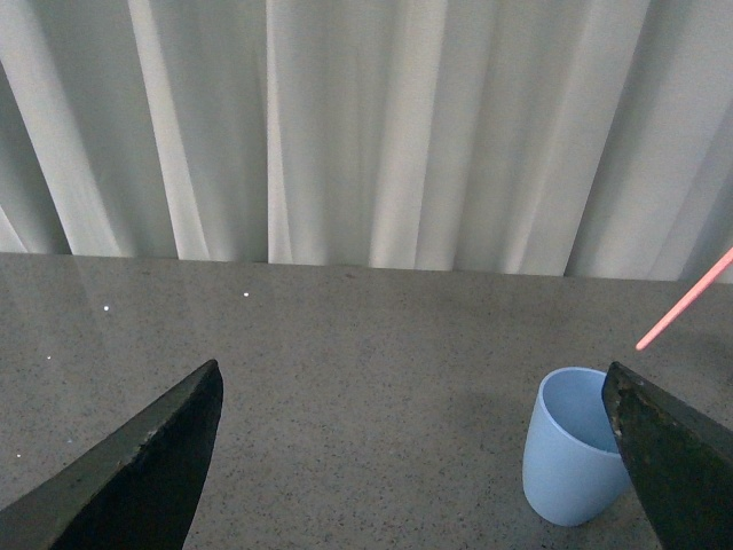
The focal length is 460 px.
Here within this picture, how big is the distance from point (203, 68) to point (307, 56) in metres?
0.127

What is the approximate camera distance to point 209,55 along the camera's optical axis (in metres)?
0.528

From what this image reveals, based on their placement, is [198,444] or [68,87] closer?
[198,444]

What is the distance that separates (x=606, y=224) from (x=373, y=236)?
0.327 metres

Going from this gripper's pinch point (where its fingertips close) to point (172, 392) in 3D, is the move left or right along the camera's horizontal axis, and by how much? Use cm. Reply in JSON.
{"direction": "left", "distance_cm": 4.5}

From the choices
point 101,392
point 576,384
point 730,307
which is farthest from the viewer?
point 730,307

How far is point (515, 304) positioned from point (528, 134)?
0.217 meters

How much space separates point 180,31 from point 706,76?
1.914 feet

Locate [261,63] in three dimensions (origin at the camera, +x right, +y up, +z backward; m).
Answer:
(-0.124, 0.259, -0.541)

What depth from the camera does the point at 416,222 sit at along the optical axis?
622 millimetres

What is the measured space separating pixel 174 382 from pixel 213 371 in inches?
16.03

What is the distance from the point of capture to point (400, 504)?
1.166ft

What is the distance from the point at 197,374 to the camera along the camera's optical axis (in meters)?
0.091

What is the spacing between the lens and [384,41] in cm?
51.9

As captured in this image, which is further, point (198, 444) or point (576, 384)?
point (576, 384)

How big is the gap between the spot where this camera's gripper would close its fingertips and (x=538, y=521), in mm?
316

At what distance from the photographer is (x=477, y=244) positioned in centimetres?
67.2

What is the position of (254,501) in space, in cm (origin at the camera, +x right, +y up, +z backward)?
(-8.7, -17.1, -35.4)

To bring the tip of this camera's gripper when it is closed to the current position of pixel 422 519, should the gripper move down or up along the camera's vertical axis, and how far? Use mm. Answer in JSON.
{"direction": "down", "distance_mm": 159}

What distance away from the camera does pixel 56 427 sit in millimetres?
408

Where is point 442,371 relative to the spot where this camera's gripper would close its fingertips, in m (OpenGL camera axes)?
(0.072, -0.075, -0.384)

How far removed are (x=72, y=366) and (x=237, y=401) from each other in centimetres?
19.0

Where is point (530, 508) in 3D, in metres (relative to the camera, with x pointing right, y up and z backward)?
(0.129, -0.177, -0.354)

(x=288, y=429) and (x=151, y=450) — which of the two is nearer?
(x=151, y=450)

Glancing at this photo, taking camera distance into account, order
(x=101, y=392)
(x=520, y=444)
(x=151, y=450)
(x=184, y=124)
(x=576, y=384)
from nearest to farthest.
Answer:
1. (x=151, y=450)
2. (x=576, y=384)
3. (x=520, y=444)
4. (x=101, y=392)
5. (x=184, y=124)

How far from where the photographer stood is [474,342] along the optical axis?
1.745ft

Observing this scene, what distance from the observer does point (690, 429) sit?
0.076 meters
